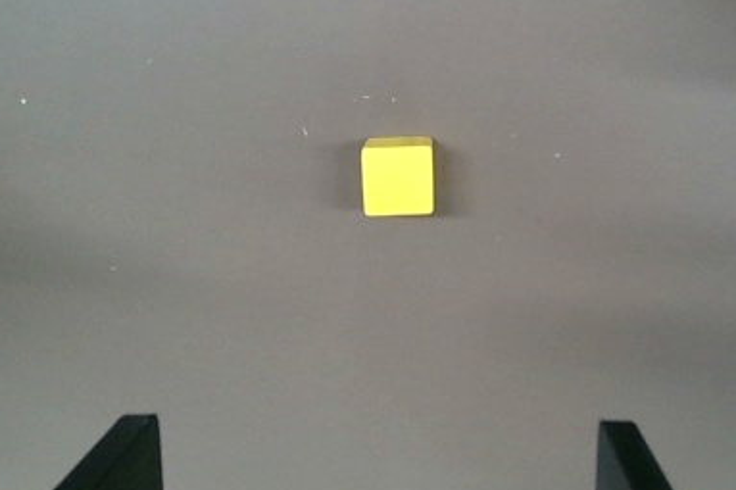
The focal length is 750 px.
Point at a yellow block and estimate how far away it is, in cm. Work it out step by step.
Pixel: (398, 177)
Edges: (398, 137), (398, 216)
Size in the image = 216 - 137 = 79 px
Actual size: about 5.6 cm
Distance from the camera = focal length * actual size / size in the image = 750 * 5.6 / 79 = 53.2 cm
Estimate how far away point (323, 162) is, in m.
0.570
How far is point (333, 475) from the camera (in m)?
0.617
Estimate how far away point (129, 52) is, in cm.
55.9
